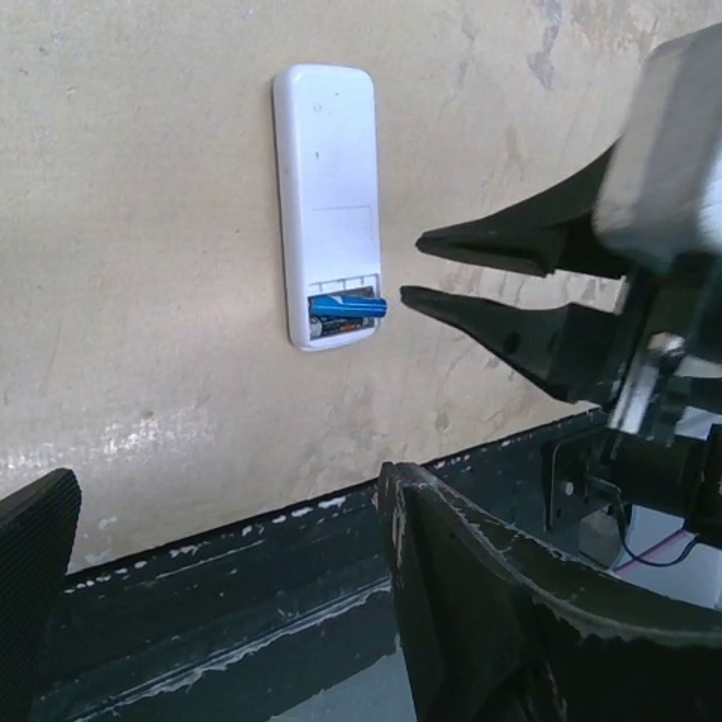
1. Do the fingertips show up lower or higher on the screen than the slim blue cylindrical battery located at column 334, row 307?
Lower.
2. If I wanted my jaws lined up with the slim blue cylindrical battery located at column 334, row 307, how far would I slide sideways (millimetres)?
Right: 40 millimetres.
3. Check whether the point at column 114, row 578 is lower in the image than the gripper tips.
Yes.
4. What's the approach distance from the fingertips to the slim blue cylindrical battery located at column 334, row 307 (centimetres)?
15.4 centimetres.
